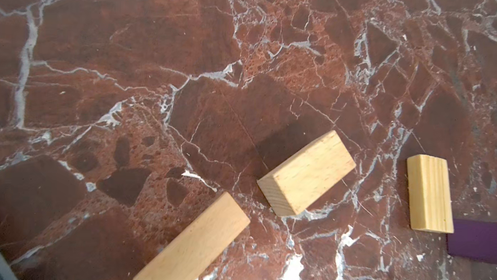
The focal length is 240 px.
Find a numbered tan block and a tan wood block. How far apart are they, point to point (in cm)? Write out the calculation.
Numbered tan block: pixel (428, 171), depth ≈ 20.6 cm
Tan wood block: pixel (179, 265), depth ≈ 14.5 cm
Difference in the image plane ≈ 20.9 cm
Depth difference = 20.6 - 14.5 = 6.1 cm
Distance = sqrt(difference in the image plane^2 + depth difference^2) = sqrt(20.9^2 + 6.1^2) = 21.8 cm
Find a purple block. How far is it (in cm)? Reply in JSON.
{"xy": [483, 241], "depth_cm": 20.2}
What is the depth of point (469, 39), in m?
0.278
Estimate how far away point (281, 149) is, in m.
0.192
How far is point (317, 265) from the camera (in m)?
0.181
